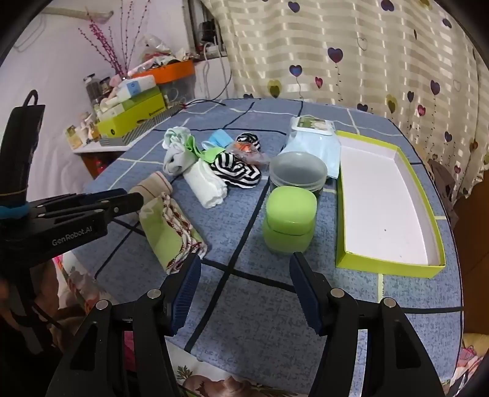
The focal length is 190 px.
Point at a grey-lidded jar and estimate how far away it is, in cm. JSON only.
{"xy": [298, 173], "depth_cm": 20.9}
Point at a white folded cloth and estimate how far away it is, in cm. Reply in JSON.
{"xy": [208, 186], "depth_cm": 26.5}
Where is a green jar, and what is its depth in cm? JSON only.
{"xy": [289, 220], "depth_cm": 16.2}
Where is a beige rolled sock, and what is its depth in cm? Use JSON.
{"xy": [153, 185], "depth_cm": 25.6}
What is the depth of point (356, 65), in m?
0.436
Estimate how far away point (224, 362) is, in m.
0.125
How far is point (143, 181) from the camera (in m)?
0.261
